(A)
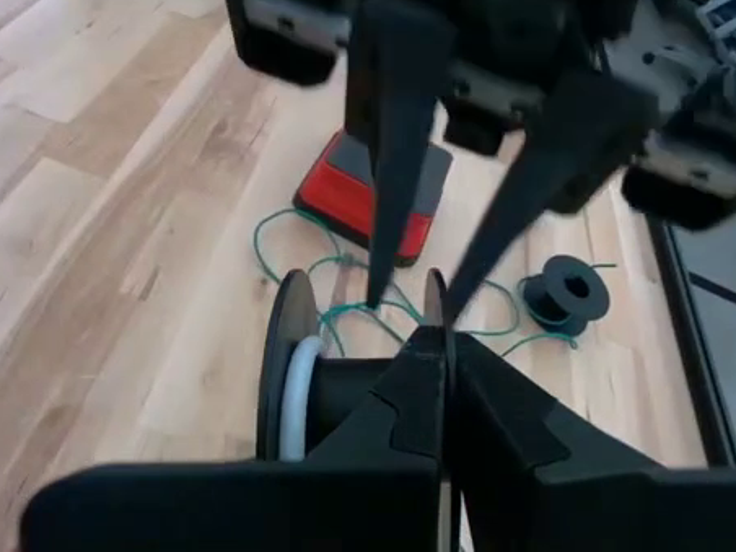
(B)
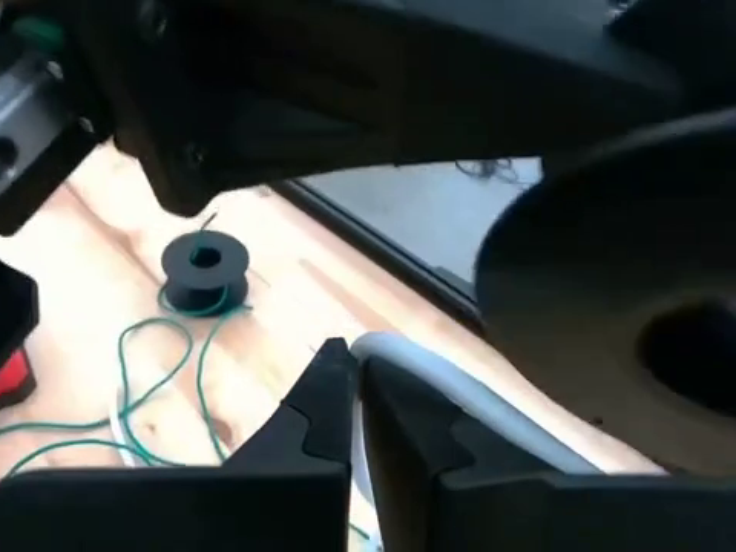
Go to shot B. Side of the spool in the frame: left.
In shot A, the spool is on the right.
